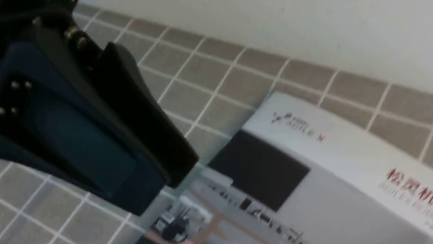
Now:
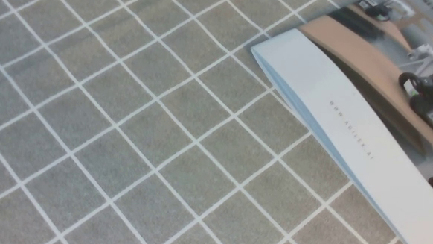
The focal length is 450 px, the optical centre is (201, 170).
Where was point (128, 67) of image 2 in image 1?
out of view
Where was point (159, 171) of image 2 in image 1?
out of view
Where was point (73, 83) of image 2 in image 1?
out of view
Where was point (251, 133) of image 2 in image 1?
out of view
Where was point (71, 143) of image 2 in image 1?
out of view
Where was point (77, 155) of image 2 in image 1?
out of view
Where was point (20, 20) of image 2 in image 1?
out of view
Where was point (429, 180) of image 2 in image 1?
out of view
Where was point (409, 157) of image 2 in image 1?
out of view
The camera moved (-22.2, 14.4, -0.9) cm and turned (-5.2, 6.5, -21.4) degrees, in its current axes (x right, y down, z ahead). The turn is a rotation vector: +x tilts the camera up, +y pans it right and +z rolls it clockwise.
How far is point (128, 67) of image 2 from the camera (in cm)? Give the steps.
In image 1: out of view, so can't triangulate
Estimated depth: about 34.6 cm
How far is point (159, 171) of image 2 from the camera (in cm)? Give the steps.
In image 1: out of view, so can't triangulate
Estimated depth: about 31.5 cm
